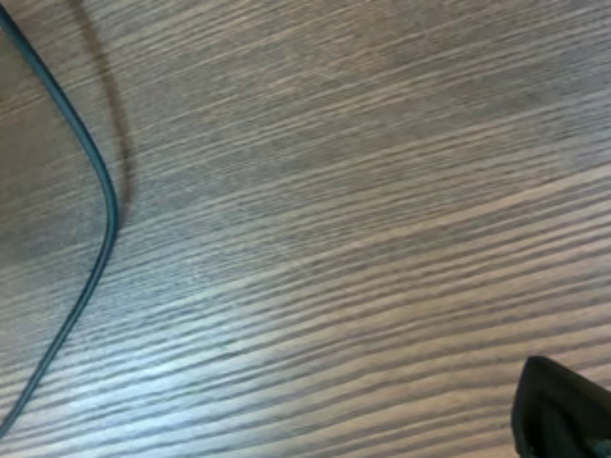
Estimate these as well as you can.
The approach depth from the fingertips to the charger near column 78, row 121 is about 13.0 centimetres.
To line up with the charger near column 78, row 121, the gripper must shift left.
